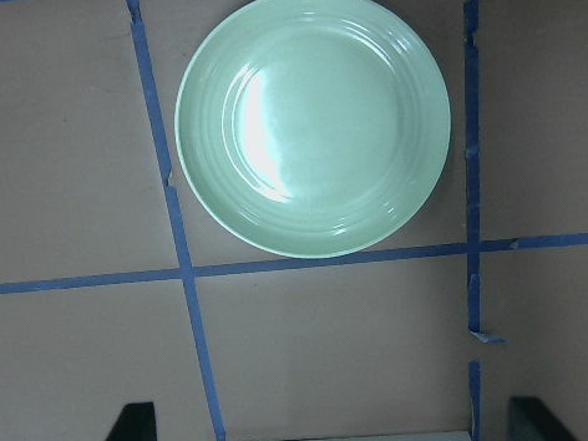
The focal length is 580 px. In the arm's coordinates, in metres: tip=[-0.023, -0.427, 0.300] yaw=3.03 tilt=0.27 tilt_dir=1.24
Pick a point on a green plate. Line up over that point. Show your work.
Green plate: at (314, 121)
Going straight down, the gripper lands at: (321, 140)
Gap right in the picture ≈ -0.007 m
Gap up in the picture ≈ 0.014 m
Picture right, in the arm's axes = (cos(yaw), sin(yaw)) = (cos(3.03), sin(3.03)) = (-0.994, 0.111)
Picture up, in the arm's axes = (-sin(yaw), cos(yaw)) = (-0.111, -0.994)
Move = gap right × picture right + gap up × picture up = -0.007 × (-0.994, 0.111) + 0.014 × (-0.111, -0.994) = (0.005, -0.015) m
Target = tip + move = (-0.023, -0.427) + (0.005, -0.015) = (-0.018, -0.442) m
Length of the move = √(0.005² + (-0.015)²) = 0.016 m
Lined up before moving (within 0.02 m)? 0.016 < 0.02, so yes
